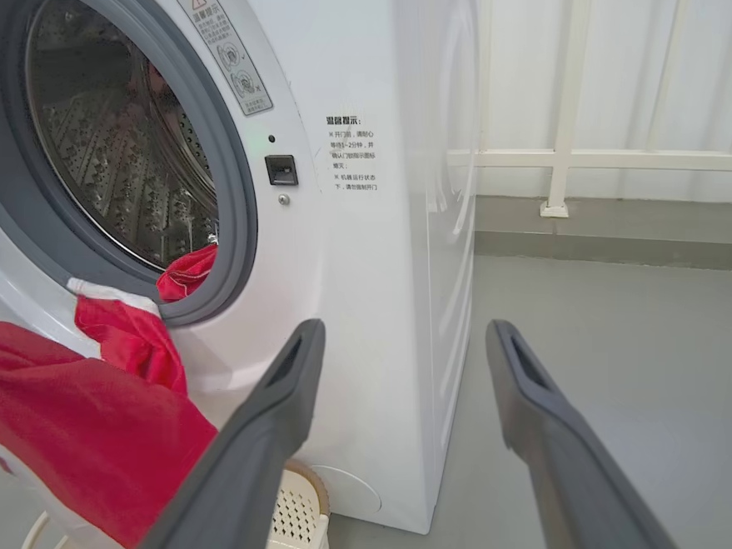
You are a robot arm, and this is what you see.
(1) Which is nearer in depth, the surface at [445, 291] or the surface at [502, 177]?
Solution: The surface at [445, 291].
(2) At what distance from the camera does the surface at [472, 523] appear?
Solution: 48.6 cm.
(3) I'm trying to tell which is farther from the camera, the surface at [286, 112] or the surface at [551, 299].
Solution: The surface at [551, 299].
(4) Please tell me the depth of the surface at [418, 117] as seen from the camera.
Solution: 24.7 cm.
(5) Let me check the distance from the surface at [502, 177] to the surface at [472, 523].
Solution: 79.6 cm.
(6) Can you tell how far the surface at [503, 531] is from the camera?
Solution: 47.3 cm.
